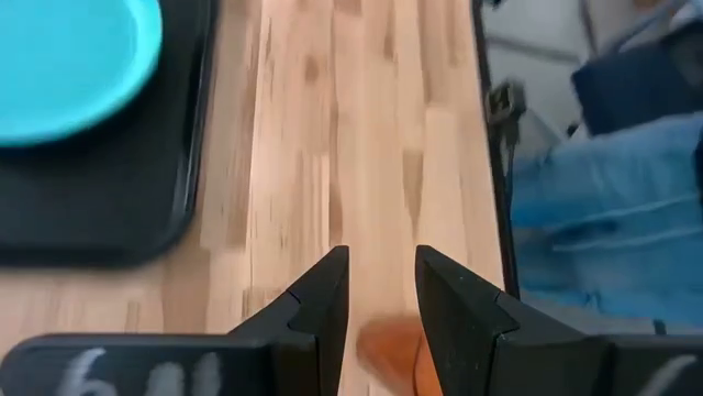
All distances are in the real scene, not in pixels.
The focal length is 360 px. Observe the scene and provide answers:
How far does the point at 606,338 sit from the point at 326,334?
0.043 metres

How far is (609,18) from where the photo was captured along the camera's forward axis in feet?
7.307

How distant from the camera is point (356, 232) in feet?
1.345

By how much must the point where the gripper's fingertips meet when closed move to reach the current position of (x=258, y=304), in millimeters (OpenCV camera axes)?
(-106, 85, 248)

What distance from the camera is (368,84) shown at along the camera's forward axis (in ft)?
1.541

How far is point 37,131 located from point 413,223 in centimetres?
38.1

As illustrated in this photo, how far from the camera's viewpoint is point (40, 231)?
31.3 cm

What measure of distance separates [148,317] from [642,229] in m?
0.721

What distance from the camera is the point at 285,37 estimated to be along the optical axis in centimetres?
44.9

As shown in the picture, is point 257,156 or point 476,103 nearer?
point 257,156

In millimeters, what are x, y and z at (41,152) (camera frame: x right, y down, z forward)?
(-293, -46, 330)

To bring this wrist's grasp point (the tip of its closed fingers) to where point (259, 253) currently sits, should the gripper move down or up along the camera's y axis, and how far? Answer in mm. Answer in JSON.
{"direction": "down", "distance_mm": 35}

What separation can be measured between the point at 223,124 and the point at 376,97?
7.71 inches

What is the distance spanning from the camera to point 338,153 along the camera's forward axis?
1.410 ft

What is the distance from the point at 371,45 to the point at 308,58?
0.316 ft

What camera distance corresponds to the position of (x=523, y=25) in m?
1.914

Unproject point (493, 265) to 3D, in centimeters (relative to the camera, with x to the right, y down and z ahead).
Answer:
(18.0, 8.3, 45.7)

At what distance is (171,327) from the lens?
32.8 cm

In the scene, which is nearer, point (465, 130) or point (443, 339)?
point (443, 339)

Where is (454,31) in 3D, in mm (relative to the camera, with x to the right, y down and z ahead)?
(154, -261, 545)

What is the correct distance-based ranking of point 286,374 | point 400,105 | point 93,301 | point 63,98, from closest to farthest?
point 286,374 → point 93,301 → point 63,98 → point 400,105

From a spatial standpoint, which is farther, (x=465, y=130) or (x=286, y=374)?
(x=465, y=130)

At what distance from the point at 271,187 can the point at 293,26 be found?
0.219m

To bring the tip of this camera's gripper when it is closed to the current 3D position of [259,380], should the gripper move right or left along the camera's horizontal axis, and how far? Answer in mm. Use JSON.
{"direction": "left", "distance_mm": 20}

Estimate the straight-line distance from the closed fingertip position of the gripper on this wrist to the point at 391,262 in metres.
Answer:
0.311

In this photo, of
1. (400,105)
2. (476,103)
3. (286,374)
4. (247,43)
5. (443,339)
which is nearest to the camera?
(286,374)

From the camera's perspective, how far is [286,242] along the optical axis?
0.382m
